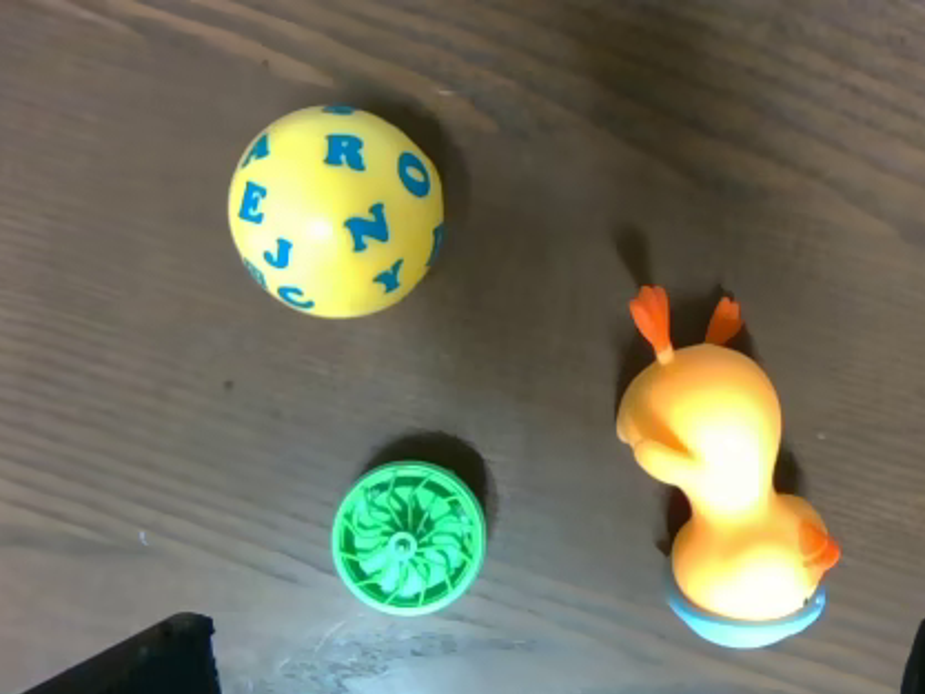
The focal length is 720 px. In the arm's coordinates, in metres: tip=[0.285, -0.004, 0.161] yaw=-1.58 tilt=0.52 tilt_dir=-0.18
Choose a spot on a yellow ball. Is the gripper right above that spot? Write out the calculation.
Yellow ball: at (336, 187)
Spot straight below the gripper: (502, 515)
Gap right in the picture ≈ -0.051 m
Gap up in the picture ≈ 0.099 m
Picture right, in the arm's axes = (cos(yaw), sin(yaw)) = (cos(-1.58), sin(-1.58)) = (-0.009, -1.000)
Picture up, in the arm's axes = (-sin(yaw), cos(yaw)) = (1.000, -0.009)
Move = gap right × picture right + gap up × picture up = -0.051 × (-0.009, -1.000) + 0.099 × (1.000, -0.009) = (0.099, 0.050) m
New position = tip + move = (0.285, -0.004) + (0.099, 0.050) = (0.384, 0.046) m
Distance to move = √(0.099² + 0.050²) = 0.111 m
Lined up (within 0.02 m)? 0.111 ≥ 0.02, so no
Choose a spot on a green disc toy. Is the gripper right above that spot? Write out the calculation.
Green disc toy: at (409, 522)
Spot straight below the gripper: (502, 515)
Gap right in the picture ≈ -0.032 m
Gap up in the picture ≈ 0.001 m
Picture right, in the arm's axes = (cos(yaw), sin(yaw)) = (cos(-1.58), sin(-1.58)) = (-0.009, -1.000)
Picture up, in the arm's axes = (-sin(yaw), cos(yaw)) = (1.000, -0.009)
Move = gap right × picture right + gap up × picture up = -0.032 × (-0.009, -1.000) + 0.001 × (1.000, -0.009) = (0.001, 0.032) m
New position = tip + move = (0.285, -0.004) + (0.001, 0.032) = (0.286, 0.028) m
Distance to move = √(0.001² + 0.032²) = 0.032 m
Lined up (within 0.02 m)? 0.032 ≥ 0.02, so no
